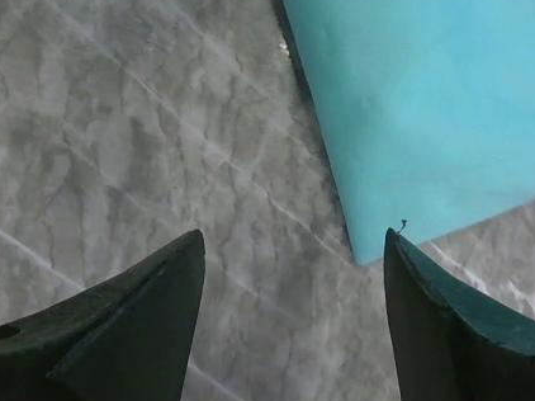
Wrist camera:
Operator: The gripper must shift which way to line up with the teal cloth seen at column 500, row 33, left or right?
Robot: right
